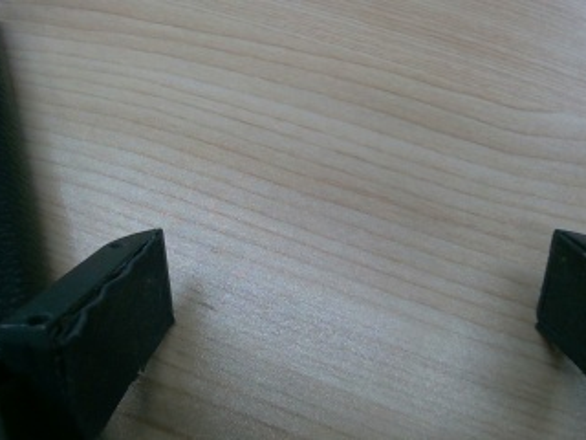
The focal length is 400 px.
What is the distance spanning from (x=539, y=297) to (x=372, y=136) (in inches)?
2.48

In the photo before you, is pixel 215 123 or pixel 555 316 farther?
pixel 215 123

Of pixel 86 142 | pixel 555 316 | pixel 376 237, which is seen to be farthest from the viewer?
pixel 86 142

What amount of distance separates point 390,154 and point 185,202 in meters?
0.061

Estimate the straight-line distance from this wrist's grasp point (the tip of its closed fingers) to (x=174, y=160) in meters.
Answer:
0.057

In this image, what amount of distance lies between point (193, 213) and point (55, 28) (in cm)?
9.9

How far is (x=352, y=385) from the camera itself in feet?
0.290

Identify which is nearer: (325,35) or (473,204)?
(473,204)

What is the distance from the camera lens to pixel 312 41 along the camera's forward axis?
14.1cm

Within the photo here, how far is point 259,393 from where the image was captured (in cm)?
8.9

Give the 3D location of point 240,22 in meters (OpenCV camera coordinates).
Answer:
(-0.019, -0.072, 0.147)

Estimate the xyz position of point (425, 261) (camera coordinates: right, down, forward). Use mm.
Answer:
(34, 11, 101)

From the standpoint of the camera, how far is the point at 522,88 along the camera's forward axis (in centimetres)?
12.5

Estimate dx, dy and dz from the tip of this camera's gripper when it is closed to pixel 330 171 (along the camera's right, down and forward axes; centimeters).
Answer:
(-0.5, -2.0, 0.4)

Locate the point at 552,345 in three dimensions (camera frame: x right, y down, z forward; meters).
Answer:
(0.061, 0.030, 0.089)

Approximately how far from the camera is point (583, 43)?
133 millimetres

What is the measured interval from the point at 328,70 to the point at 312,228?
0.059 metres

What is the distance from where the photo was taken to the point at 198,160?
0.120m

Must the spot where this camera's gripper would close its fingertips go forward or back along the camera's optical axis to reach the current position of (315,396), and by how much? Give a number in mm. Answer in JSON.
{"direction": "back", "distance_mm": 24}

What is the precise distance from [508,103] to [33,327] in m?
0.134

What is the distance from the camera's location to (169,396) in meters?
0.090

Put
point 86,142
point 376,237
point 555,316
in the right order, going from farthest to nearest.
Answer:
point 86,142, point 376,237, point 555,316

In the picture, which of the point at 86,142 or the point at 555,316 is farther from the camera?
the point at 86,142

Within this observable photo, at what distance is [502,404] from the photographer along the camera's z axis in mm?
84

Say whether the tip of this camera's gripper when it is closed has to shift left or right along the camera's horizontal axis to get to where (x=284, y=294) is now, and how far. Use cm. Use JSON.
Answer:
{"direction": "left", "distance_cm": 1.8}

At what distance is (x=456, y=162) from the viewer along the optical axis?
0.373 feet
